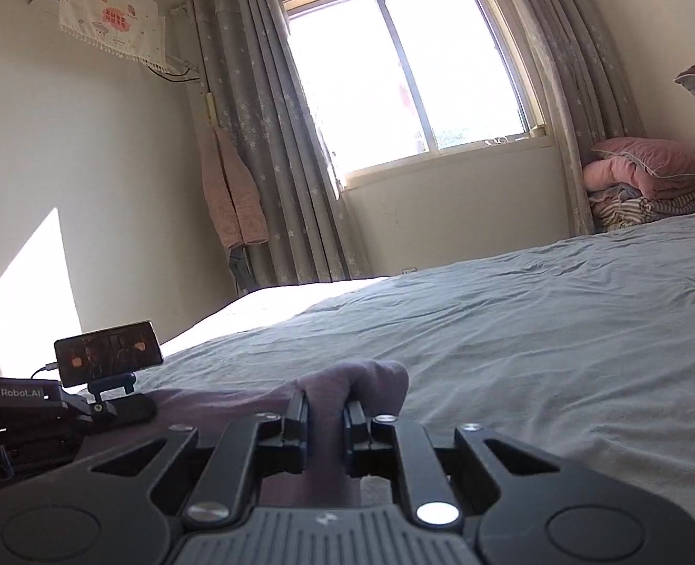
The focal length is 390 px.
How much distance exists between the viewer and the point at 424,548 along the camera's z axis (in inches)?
1.82

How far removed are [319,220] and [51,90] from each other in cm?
154.1

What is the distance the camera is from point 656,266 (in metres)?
0.508

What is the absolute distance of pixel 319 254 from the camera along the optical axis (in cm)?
216.9

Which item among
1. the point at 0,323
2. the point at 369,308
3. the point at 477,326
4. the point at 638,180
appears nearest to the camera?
the point at 477,326

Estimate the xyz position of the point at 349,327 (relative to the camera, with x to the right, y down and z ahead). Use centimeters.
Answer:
(0.3, 7.5, 65.0)

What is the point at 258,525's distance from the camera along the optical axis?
0.051 m

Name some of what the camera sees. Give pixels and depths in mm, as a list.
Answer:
- phone [109, 353]: 502 mm

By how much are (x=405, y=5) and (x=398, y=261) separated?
5.674 feet

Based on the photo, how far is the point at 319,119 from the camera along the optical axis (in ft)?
6.922

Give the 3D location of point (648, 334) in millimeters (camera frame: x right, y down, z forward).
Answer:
(293, 44, 294)

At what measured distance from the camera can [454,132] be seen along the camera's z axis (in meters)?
2.185

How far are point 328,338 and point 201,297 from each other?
1667 mm

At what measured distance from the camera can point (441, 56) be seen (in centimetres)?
212.4

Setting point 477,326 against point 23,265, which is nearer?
point 477,326

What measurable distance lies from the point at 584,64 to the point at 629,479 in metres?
2.394

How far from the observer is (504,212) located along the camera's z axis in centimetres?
202.7

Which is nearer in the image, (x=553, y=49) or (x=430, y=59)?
(x=553, y=49)
